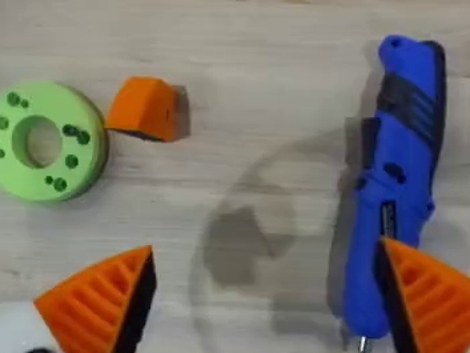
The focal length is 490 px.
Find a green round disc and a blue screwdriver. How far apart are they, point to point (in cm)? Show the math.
Green round disc: at (35, 101), depth ≈ 34.7 cm
Blue screwdriver: at (404, 131), depth ≈ 31.7 cm
Gap in the image plane ≈ 25.5 cm
Depth gap = 34.7 - 31.7 = 3.0 cm
Straight-line distance = sqrt(gap in the image plane^2 + depth gap^2) = sqrt(25.5^2 + 3.0^2) = 25.7 cm
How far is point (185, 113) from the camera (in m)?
0.36
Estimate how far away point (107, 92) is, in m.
0.36
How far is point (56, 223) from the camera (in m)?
0.38
